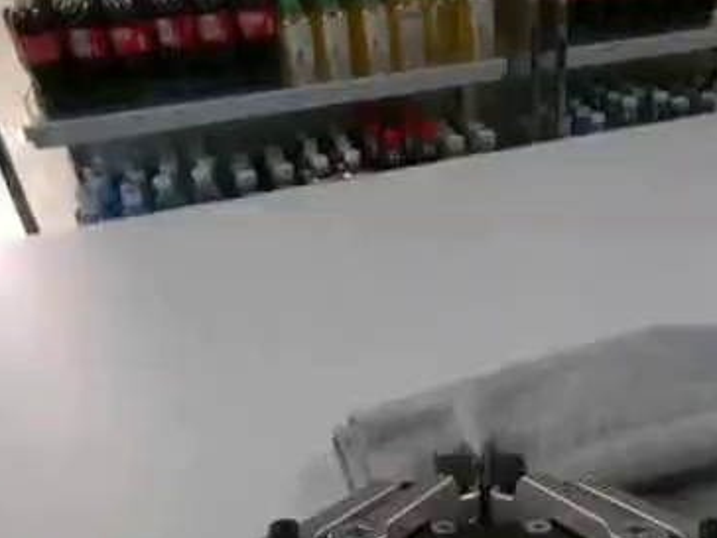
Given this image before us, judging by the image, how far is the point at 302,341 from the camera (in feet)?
1.138

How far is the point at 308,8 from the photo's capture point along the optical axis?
1257 millimetres

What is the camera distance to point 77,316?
0.406 meters

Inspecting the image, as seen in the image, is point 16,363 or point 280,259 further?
point 280,259

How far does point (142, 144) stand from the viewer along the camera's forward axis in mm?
1474

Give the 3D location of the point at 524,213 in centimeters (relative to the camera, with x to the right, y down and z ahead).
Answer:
(12.0, -3.9, 45.6)

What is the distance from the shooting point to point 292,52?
1252 millimetres

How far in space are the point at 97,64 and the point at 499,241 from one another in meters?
1.009

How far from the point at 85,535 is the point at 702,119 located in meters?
0.612

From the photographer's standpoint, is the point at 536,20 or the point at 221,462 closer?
the point at 221,462

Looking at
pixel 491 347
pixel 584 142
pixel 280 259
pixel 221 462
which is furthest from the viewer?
pixel 584 142

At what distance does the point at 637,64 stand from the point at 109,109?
4.016 ft

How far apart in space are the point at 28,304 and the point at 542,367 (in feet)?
1.063

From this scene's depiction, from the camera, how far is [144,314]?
1.304 feet

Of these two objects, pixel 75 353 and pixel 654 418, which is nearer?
pixel 654 418

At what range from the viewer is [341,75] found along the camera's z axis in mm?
1282

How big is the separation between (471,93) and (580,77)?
28.9cm

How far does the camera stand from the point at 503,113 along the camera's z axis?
1.395m

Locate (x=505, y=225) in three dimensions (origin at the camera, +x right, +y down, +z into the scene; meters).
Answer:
(0.102, -0.030, 0.444)

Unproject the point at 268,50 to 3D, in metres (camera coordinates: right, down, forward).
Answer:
(-0.161, -0.405, 1.260)

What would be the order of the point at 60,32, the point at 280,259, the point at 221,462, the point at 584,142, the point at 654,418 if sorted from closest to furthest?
the point at 654,418 → the point at 221,462 → the point at 280,259 → the point at 584,142 → the point at 60,32

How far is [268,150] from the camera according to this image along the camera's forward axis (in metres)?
1.454

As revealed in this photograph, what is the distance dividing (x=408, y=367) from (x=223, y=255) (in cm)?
19.3
